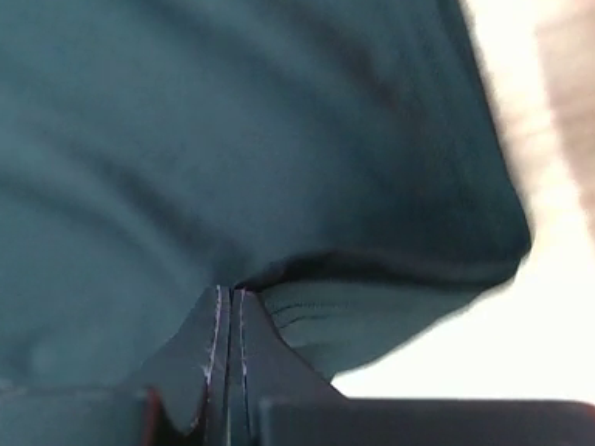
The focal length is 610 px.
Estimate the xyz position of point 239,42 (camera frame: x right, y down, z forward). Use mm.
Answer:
(-20, -62, 209)

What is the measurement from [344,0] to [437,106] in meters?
0.04

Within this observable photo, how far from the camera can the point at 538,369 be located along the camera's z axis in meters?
0.20

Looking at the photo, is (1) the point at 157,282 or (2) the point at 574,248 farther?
(1) the point at 157,282

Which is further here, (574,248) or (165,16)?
(165,16)

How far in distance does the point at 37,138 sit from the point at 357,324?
6.17 inches

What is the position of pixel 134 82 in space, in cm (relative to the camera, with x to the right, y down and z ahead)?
(-6.4, -5.4, 23.2)

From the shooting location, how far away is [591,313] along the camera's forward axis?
0.612ft

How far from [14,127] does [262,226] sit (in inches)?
4.90

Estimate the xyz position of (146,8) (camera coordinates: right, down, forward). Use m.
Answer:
(-0.056, -0.079, 0.220)

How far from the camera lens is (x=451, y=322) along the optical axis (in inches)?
8.02

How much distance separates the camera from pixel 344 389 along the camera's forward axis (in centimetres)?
22.5

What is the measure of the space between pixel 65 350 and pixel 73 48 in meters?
0.14

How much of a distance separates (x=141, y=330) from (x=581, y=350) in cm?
17.0

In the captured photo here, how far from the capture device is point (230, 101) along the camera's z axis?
21.9 cm

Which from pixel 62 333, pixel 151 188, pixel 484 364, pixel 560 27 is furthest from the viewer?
pixel 62 333

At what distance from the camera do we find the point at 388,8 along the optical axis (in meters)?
0.19

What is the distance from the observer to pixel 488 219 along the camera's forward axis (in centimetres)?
19.1

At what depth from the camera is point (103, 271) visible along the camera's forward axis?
262mm

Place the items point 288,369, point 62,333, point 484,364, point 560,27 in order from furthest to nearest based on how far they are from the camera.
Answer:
point 62,333, point 484,364, point 560,27, point 288,369

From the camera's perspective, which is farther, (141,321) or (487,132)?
(141,321)

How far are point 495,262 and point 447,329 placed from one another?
0.093ft

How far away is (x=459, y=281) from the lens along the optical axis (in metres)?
0.20
